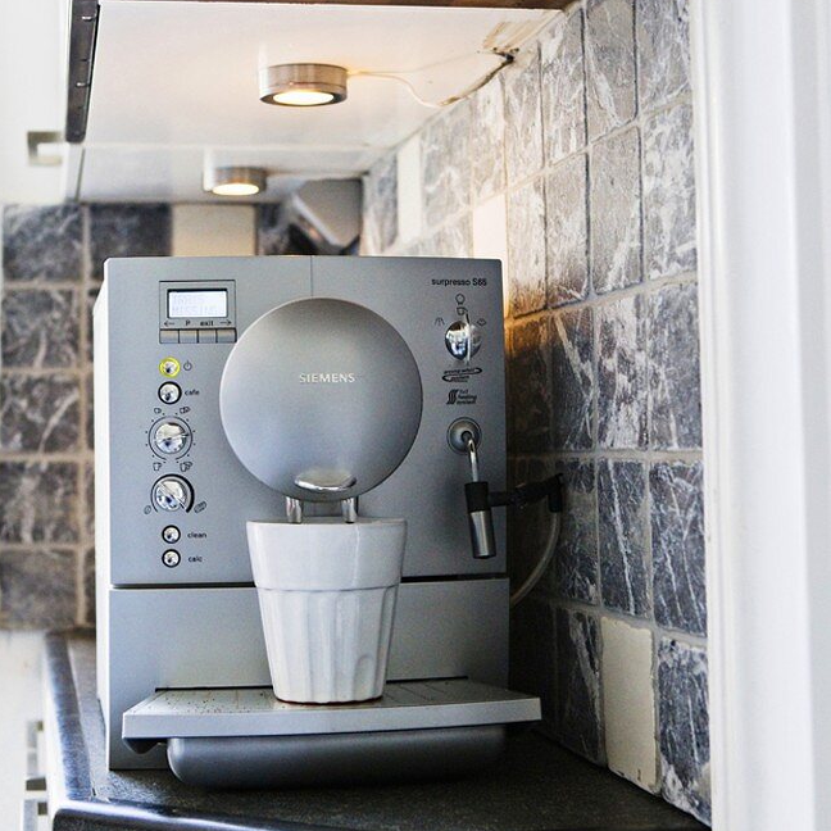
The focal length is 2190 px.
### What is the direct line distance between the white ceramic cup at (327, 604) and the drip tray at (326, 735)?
8 cm

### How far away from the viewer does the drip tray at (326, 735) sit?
138 cm

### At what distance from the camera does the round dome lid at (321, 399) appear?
144 cm

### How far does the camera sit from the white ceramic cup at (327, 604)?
138 cm

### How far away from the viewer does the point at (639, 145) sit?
140 cm

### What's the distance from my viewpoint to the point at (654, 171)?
137 cm

